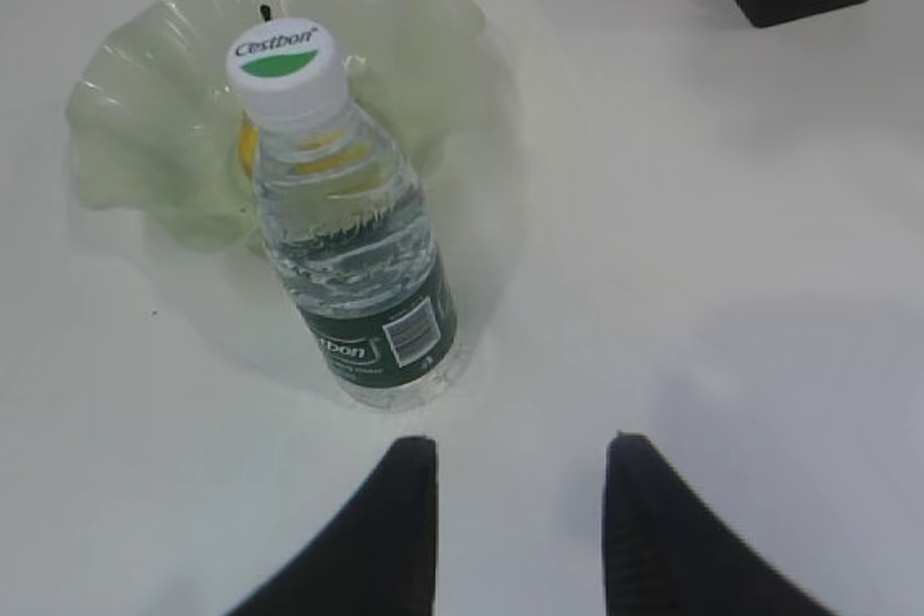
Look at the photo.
Q1. How far forward must the end effector still travel before its fingertips draw level with the plate seen at (141, 110)?
Options: 171.2 centimetres | 34.1 centimetres | 58.4 centimetres | 100.0 centimetres
A1. 34.1 centimetres

Q2. the move, not forward, that aims the claw at the plate seen at (141, 110)?
Options: right by 19.9 centimetres / up by 0.0 centimetres | left by 19.9 centimetres / up by 0.0 centimetres
A2. left by 19.9 centimetres / up by 0.0 centimetres

